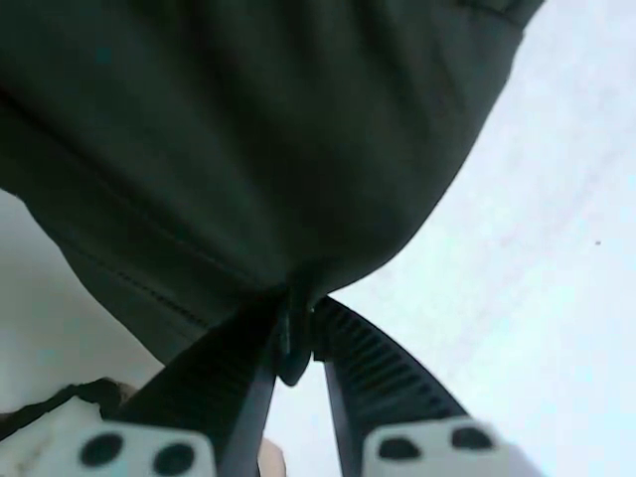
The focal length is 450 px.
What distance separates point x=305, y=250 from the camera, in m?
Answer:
It's about 0.136 meters away.
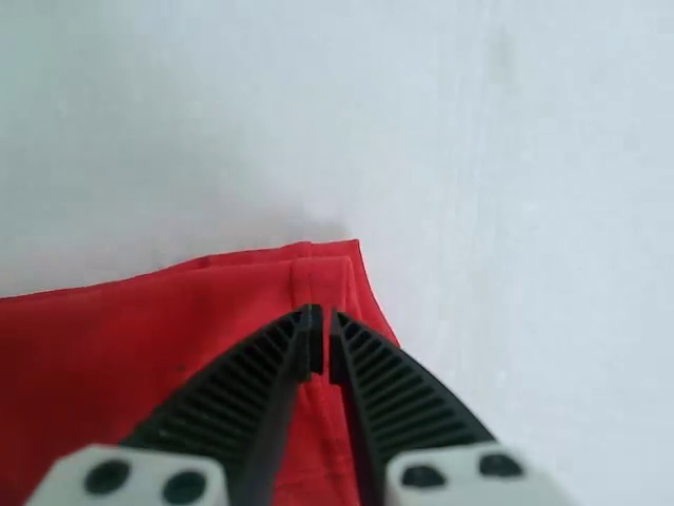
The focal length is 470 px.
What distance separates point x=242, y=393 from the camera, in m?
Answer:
It's about 0.095 meters away.
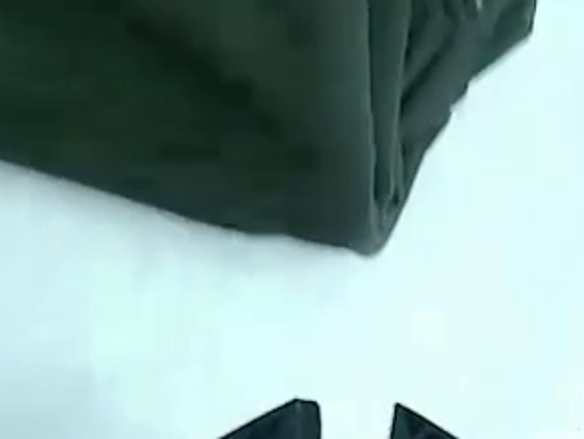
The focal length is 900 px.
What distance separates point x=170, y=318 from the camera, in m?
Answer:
It's about 0.193 meters away.
